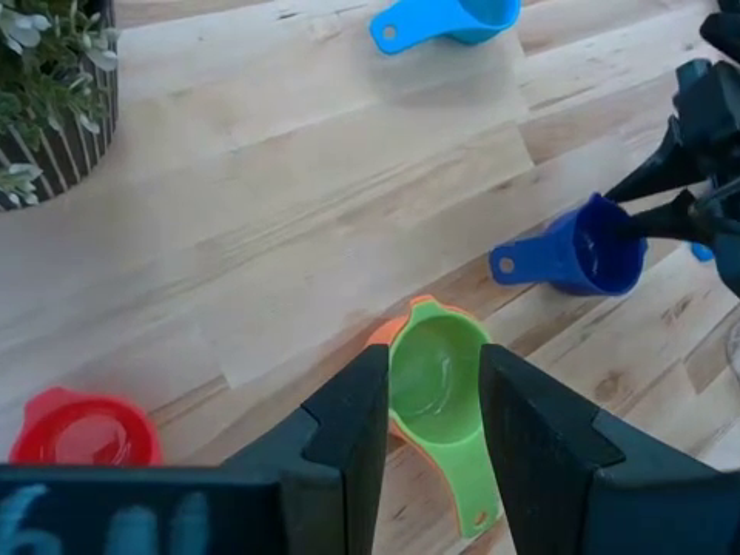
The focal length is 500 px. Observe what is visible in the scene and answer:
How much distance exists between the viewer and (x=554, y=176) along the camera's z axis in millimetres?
428

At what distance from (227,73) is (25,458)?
0.801 feet

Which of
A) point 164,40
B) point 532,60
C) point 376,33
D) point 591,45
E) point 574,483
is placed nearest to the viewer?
point 574,483

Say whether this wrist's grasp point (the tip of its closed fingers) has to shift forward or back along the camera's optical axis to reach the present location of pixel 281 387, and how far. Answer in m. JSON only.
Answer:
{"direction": "forward", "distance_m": 0.205}

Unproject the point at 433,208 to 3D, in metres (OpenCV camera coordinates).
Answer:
(0.048, -0.051, 0.375)

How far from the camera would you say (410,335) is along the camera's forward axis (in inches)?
12.21

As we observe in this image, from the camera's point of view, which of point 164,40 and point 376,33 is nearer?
point 164,40

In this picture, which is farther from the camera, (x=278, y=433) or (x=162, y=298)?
(x=162, y=298)

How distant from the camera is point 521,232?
405 mm

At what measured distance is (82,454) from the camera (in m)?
0.260

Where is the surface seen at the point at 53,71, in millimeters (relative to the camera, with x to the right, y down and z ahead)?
(-92, -60, 150)

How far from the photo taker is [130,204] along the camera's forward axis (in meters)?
0.295

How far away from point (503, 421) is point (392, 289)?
0.264 metres

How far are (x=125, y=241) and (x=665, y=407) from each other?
461 mm

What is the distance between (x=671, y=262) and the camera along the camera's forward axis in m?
0.474

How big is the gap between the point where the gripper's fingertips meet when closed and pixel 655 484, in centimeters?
6.3

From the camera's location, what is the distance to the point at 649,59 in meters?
0.504

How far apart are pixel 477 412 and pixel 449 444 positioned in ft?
0.111

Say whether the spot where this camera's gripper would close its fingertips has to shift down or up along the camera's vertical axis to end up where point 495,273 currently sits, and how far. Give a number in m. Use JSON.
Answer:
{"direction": "up", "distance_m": 0.023}

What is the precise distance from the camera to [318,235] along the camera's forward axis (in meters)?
0.337

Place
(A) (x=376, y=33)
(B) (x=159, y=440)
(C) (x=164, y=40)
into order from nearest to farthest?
(B) (x=159, y=440) < (C) (x=164, y=40) < (A) (x=376, y=33)

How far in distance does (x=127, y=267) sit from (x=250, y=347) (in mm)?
83

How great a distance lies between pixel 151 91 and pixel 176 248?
9.7 centimetres

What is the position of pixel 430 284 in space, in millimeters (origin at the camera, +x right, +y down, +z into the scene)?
(45, 5, 365)

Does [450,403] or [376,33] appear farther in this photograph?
[376,33]

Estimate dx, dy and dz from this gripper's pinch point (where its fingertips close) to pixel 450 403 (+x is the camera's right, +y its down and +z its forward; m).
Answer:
(0.038, 0.062, 0.215)

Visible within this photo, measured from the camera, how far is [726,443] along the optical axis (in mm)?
471
